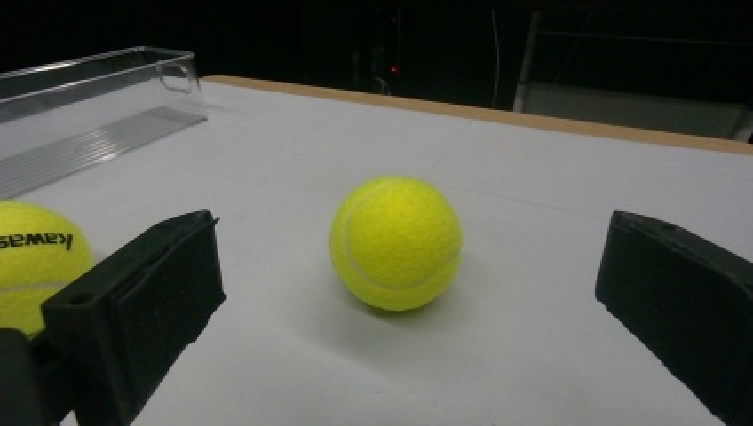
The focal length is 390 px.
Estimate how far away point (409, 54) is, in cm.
176.5
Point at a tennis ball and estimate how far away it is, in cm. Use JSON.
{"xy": [396, 235], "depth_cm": 16.4}
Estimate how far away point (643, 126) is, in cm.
135.1
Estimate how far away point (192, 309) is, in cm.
7.5
